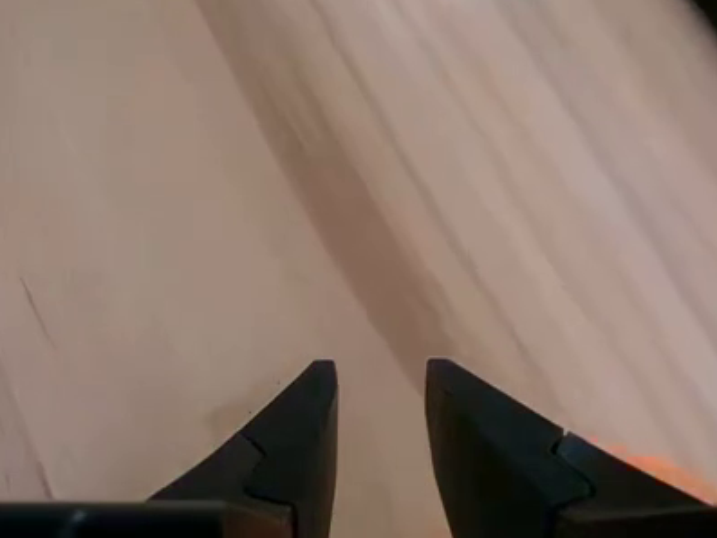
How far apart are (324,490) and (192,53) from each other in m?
0.20

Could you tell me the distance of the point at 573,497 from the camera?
0.200 feet

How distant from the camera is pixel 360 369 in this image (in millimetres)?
205

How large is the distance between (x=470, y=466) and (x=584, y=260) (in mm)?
191

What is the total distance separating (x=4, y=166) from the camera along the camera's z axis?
188 mm

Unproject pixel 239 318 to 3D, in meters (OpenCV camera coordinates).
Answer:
(-0.041, 0.017, 0.197)

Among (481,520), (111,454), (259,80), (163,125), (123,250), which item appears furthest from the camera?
(259,80)

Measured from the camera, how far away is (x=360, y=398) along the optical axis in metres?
0.20

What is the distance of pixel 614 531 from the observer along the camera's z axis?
0.05 m

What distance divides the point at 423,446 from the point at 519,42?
0.20 meters

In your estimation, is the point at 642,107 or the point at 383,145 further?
the point at 642,107

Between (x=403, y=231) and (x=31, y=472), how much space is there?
0.490 ft

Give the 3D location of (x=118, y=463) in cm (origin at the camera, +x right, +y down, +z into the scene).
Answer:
(-7.2, 5.8, 16.9)

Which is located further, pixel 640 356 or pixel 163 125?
pixel 640 356

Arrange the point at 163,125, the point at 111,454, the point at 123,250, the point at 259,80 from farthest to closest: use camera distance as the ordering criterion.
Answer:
the point at 259,80 > the point at 163,125 > the point at 123,250 > the point at 111,454

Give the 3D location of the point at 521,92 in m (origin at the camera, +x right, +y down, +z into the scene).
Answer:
(0.076, -0.082, 0.277)

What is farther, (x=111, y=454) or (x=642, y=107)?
(x=642, y=107)

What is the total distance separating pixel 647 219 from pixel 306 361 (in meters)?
0.18

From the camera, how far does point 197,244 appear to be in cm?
20.1

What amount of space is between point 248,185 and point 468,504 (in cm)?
15.6

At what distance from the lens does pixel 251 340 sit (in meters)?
0.20

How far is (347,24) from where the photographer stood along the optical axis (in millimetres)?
258

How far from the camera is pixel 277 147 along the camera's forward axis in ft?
0.74
